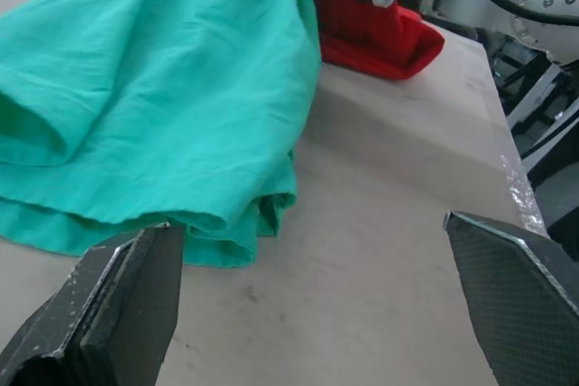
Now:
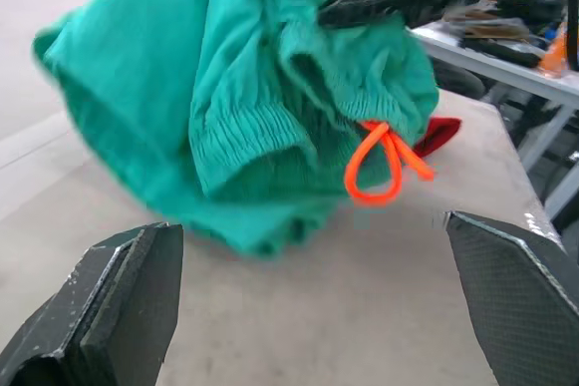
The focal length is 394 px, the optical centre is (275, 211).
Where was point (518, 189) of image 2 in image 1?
[493, 117]
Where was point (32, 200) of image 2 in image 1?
hidden
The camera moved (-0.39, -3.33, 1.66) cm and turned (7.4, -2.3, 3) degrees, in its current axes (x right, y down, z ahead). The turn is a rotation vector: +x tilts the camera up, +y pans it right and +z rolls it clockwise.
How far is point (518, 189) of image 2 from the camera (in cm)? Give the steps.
In image 1: (493, 117)
Lens distortion: small
Without the rotation = (493, 117) rotated by (-7.4, 2.3, -3) degrees = (505, 156)
Shift in y = 156 − 189 = -33 px
Pixels from centre = 156 − 211 = -55 px
Depth = (focal length × move down − pixels from centre × move ahead) / shift = (394 × (-3.33) − (-55) × 1.66) / (-33) = (-1312.02 − (-91.3)) / (-33) = -1220.72 / (-33) = 37.0 cm
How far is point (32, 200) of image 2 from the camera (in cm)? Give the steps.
In image 1: hidden, so can't triangulate
Depth by eye ≈ 22.8 cm
